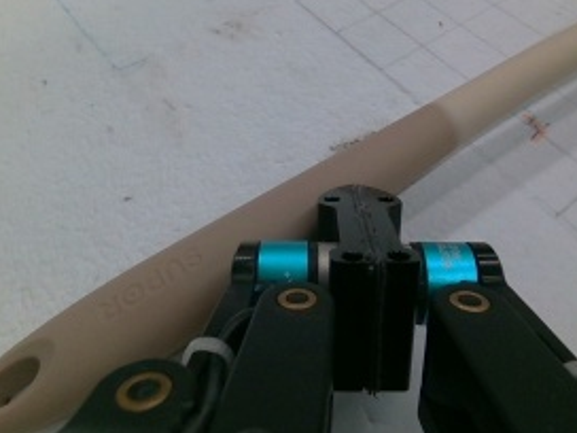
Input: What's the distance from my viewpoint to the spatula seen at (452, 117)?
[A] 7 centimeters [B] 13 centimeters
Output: [B] 13 centimeters
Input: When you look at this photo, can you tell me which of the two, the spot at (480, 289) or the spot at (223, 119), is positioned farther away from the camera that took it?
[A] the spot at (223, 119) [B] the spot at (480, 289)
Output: [A] the spot at (223, 119)
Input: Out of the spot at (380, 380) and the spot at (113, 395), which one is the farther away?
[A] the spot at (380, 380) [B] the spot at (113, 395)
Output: [A] the spot at (380, 380)
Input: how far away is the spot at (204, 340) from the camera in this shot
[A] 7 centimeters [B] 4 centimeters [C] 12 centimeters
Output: [A] 7 centimeters
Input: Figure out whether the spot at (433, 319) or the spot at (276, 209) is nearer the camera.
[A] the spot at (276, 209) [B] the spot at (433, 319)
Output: [B] the spot at (433, 319)
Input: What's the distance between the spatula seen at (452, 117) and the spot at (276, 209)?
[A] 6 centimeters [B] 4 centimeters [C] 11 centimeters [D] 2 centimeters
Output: [A] 6 centimeters
